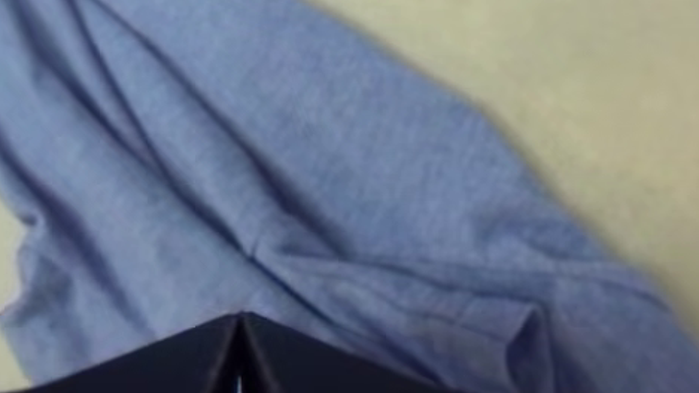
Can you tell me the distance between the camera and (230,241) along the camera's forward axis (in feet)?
0.513

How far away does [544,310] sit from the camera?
5.12 inches

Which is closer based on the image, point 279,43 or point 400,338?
point 400,338

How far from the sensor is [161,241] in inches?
6.17

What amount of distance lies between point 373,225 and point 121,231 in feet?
0.280

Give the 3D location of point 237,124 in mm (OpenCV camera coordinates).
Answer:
(-38, -25, 171)

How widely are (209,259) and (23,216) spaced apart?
0.090m

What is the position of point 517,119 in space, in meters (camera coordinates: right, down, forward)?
(0.056, -0.025, 0.161)

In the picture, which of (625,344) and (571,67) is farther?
(571,67)

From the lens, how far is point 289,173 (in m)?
0.165

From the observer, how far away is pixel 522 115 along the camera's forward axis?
161 millimetres

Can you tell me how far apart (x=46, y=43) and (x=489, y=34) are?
18.9cm

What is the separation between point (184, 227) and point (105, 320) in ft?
0.167

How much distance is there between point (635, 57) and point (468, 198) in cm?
8.0

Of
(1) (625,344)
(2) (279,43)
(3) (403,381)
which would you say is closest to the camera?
(3) (403,381)

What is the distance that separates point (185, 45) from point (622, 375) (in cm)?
18.5

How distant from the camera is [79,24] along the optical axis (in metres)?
0.194

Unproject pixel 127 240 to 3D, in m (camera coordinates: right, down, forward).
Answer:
(-0.075, 0.015, 0.162)

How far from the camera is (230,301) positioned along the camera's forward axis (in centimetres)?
14.9

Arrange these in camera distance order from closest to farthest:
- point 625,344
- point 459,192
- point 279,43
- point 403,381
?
point 403,381, point 625,344, point 459,192, point 279,43

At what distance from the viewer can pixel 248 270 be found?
151 mm

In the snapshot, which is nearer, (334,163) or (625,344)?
(625,344)

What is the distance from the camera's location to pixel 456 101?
15.7 cm
